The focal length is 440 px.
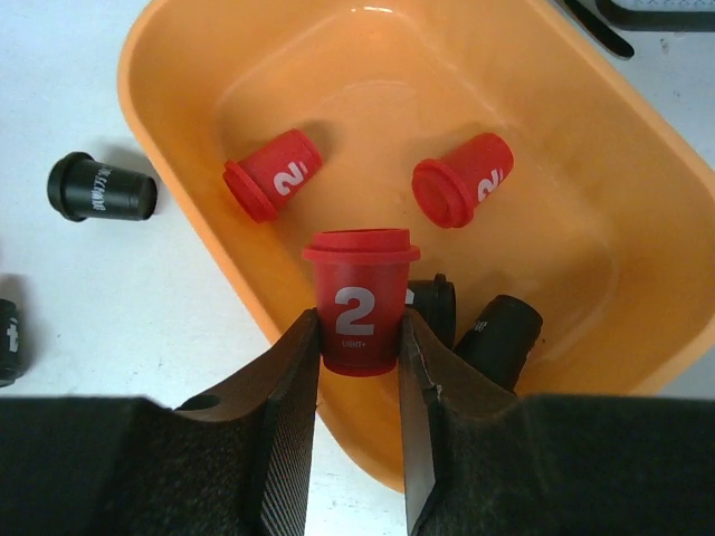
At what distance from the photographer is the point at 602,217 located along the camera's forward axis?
203 millimetres

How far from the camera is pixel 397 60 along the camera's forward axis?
0.240m

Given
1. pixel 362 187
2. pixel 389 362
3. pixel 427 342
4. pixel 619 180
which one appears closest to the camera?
pixel 427 342

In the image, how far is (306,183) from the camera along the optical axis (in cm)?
23.3

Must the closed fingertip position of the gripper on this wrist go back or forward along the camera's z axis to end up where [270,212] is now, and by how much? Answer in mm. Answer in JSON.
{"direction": "forward", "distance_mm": 60}

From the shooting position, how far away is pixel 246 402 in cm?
7.5

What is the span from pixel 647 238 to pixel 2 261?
330 millimetres

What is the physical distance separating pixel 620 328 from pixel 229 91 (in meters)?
0.229

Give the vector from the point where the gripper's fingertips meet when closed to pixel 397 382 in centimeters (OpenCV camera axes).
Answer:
(2.3, 3.6, 6.5)

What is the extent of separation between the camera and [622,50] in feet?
0.762

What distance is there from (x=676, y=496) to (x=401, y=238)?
0.101m

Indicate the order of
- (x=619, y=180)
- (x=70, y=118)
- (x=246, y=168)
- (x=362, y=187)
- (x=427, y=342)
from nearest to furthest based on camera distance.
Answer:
(x=427, y=342)
(x=619, y=180)
(x=246, y=168)
(x=362, y=187)
(x=70, y=118)

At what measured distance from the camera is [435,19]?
23.3 centimetres

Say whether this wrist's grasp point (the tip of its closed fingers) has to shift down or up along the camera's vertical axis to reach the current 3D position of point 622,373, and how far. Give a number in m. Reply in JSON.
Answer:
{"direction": "down", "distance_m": 0.021}

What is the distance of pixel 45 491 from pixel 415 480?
0.068m

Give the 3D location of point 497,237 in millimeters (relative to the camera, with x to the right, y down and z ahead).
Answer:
(68, -17, 219)

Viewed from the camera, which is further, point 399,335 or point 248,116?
point 248,116

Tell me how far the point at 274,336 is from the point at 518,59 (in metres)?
0.164

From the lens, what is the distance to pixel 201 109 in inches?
8.78

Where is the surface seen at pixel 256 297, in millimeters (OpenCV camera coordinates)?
(-39, 10, 163)

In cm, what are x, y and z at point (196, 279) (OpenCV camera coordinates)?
(-8.8, 0.5, 23.3)

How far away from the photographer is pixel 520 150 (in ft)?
0.731

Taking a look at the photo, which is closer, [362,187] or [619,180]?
[619,180]

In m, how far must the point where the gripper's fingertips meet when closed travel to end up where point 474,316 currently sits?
0.089

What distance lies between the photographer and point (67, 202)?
0.716 ft

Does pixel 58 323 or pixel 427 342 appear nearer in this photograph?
pixel 427 342

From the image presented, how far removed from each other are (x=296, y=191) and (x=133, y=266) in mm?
101
